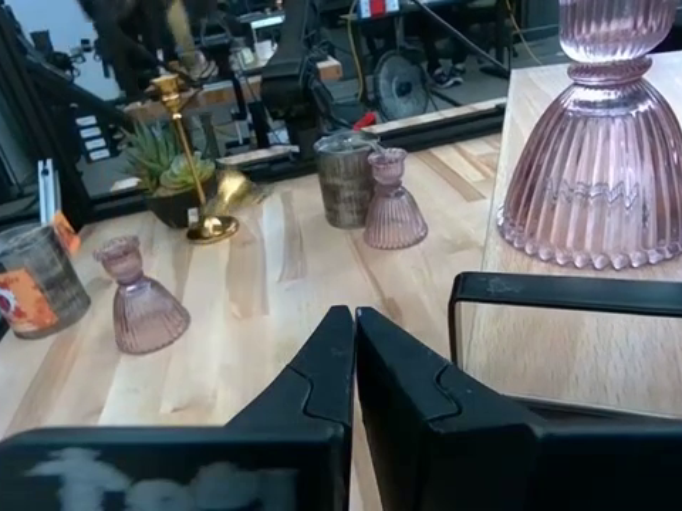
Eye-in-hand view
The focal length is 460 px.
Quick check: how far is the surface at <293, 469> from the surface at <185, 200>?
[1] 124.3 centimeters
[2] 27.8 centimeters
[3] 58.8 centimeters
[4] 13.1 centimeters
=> 3
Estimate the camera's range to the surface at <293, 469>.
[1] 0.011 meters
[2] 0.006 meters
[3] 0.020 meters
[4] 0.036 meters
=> 4
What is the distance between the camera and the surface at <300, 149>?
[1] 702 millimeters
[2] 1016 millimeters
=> 1
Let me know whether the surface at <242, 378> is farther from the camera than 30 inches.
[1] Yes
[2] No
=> 2
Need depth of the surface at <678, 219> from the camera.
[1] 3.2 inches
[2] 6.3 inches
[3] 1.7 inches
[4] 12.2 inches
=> 2
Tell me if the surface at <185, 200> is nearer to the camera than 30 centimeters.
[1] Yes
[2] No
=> 2
